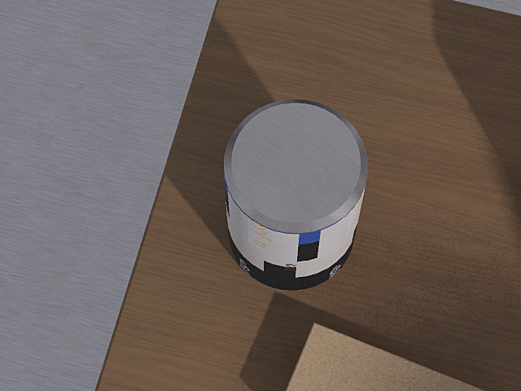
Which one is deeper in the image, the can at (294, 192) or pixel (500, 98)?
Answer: Pixel (500, 98).
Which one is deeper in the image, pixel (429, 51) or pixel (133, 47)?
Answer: Pixel (133, 47).
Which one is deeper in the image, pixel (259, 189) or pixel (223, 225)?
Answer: Pixel (223, 225).
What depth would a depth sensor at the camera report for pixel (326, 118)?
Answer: Approximately 669 mm.
